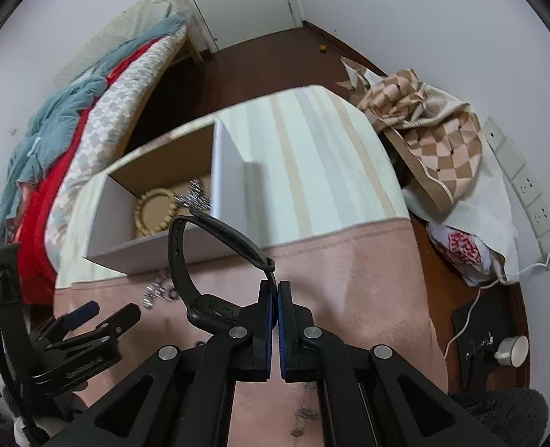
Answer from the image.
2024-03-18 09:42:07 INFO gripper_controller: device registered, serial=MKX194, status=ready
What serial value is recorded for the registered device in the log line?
MKX194

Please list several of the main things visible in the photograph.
Table, striped cloth, open box, black curved band, checkered fabric, white cable

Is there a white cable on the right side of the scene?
Yes, a white cable is visible on the right side of the scene.

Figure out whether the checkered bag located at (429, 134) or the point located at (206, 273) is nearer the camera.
The point located at (206, 273)

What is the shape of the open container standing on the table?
Rectangular

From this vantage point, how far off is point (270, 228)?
0.218 meters

